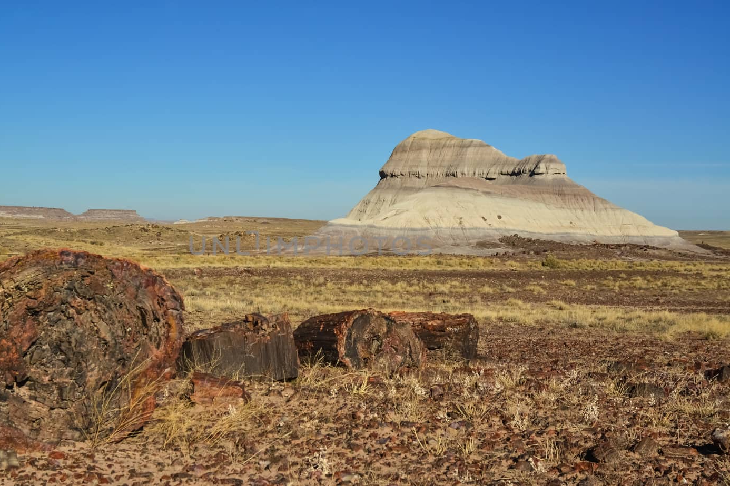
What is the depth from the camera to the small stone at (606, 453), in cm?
450.0
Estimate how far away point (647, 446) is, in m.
4.701
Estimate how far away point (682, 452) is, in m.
4.715
